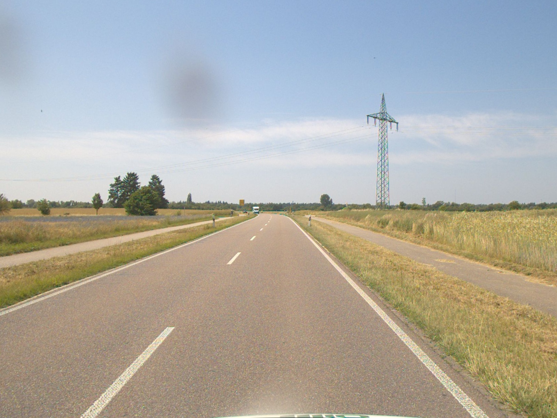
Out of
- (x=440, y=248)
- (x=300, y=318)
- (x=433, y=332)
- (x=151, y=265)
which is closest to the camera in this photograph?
(x=433, y=332)

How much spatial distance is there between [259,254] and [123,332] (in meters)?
11.7

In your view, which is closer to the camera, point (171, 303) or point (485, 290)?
point (171, 303)

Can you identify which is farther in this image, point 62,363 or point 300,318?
point 300,318

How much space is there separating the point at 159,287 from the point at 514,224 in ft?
50.0

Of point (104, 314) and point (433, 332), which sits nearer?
point (433, 332)

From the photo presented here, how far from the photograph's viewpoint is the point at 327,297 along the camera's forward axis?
9753 mm

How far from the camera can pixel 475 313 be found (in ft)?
27.3

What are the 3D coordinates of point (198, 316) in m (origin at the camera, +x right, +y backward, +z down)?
(-1.15, -8.16, 1.47)

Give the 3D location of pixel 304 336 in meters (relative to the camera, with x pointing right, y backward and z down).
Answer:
(0.31, -6.77, 1.47)

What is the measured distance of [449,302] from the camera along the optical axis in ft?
29.9

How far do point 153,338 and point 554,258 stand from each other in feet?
46.2

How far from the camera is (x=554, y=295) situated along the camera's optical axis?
1229cm

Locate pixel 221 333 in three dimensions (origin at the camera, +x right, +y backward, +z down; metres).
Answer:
(-0.70, -6.98, 1.46)

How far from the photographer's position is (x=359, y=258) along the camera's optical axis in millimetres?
16335

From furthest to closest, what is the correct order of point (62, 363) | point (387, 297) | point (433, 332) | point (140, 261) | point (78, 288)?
point (140, 261), point (78, 288), point (387, 297), point (433, 332), point (62, 363)

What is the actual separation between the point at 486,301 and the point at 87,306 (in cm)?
714

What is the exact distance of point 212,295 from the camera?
980 cm

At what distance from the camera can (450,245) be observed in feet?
86.1

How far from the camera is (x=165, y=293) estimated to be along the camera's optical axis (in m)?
10.3

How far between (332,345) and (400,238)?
90.4ft

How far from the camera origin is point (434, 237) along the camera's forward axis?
29.6 m

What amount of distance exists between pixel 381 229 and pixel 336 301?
114 feet
